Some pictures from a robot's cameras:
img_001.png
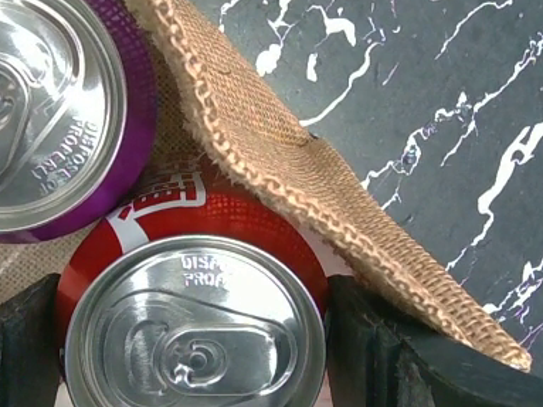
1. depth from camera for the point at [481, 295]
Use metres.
0.287
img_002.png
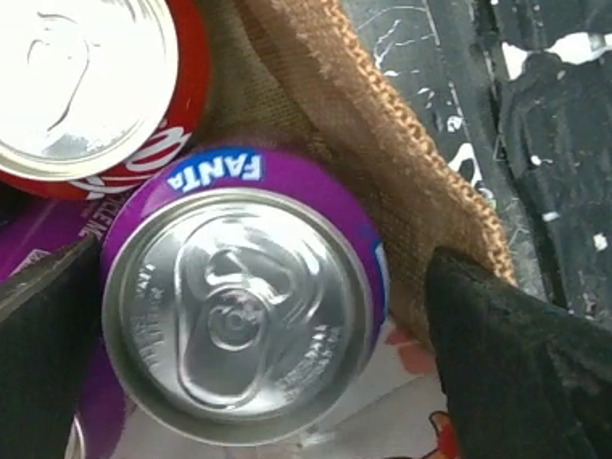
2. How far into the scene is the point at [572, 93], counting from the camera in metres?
0.282
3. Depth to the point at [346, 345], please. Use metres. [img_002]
0.129
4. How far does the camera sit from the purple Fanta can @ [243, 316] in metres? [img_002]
0.125
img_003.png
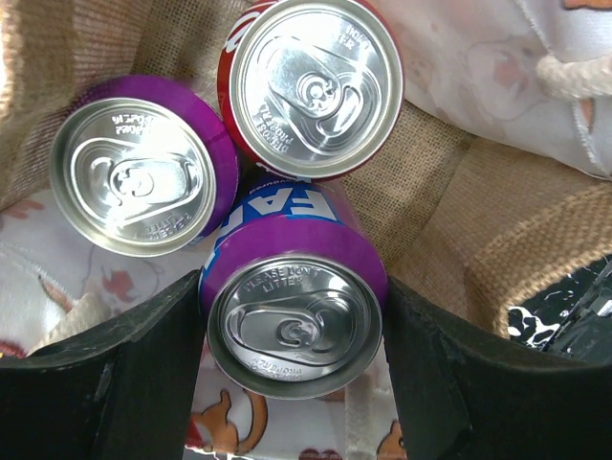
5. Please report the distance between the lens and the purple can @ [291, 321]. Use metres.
0.112
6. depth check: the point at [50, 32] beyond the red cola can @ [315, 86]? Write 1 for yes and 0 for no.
0
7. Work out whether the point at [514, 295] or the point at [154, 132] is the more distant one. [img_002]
point at [154, 132]
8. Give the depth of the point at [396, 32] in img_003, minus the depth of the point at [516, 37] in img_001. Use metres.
-0.091
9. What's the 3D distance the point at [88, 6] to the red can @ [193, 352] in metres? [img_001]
0.072
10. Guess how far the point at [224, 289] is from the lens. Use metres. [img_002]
0.123
